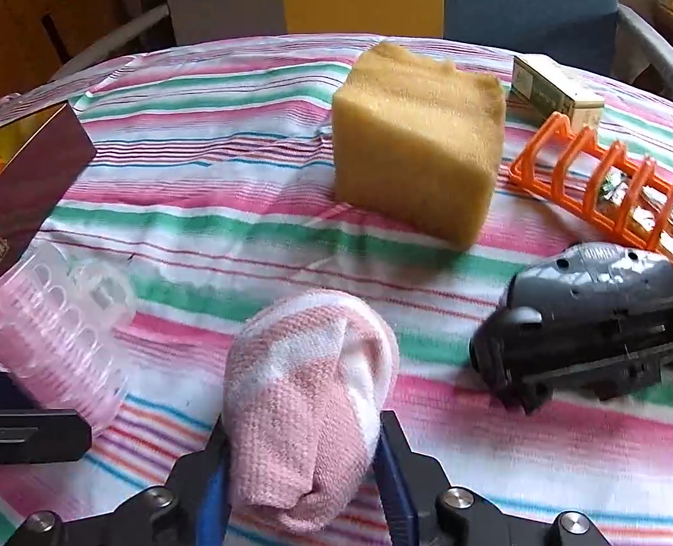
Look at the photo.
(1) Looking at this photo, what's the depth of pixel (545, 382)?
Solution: 10.8 cm from the camera.
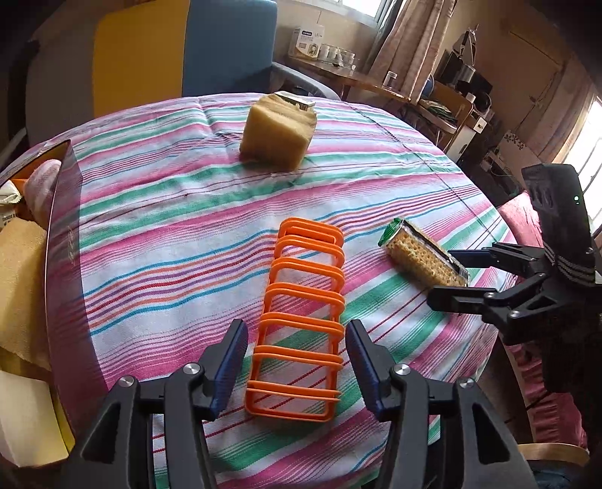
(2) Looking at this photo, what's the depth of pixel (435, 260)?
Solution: 17.4 cm from the camera.
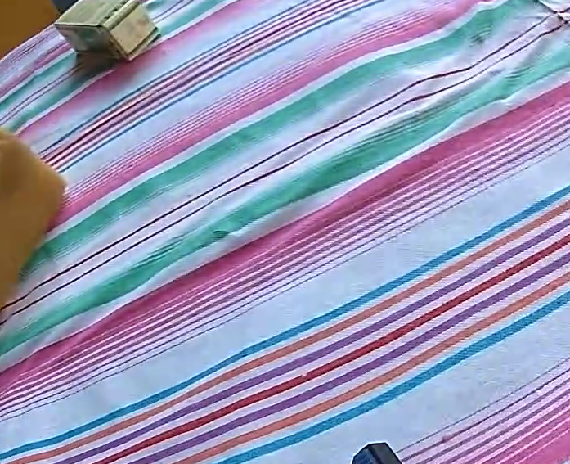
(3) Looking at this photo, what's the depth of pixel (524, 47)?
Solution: 18.9 cm from the camera.
